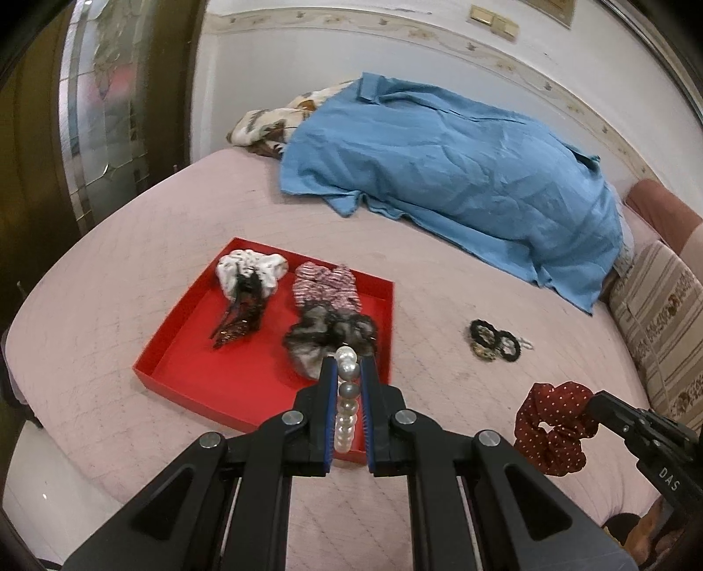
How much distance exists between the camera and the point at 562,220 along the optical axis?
0.519m

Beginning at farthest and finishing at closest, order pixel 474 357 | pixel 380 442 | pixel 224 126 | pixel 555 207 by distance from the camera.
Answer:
pixel 224 126
pixel 555 207
pixel 474 357
pixel 380 442

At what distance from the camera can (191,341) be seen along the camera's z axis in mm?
252

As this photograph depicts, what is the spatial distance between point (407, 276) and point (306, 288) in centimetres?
19.4

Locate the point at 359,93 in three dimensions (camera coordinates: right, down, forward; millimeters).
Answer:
(26, -588, 674)

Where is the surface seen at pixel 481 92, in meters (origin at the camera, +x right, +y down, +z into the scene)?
(0.432, -0.647, 0.649)

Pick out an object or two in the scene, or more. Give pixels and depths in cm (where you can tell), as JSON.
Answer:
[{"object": "bed", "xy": [131, 245], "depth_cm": 33.9}, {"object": "pearl bracelet", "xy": [345, 413]}]

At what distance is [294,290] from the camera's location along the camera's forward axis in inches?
12.68

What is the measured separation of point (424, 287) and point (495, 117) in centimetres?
65.2

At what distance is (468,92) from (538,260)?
23.17 inches

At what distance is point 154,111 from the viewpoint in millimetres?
625

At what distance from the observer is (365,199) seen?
61.0 centimetres

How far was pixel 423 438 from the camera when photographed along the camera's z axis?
67 mm

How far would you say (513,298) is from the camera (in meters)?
0.489

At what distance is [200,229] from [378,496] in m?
0.462

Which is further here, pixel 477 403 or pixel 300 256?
pixel 300 256

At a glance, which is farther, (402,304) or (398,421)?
(402,304)

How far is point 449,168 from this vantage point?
552 millimetres
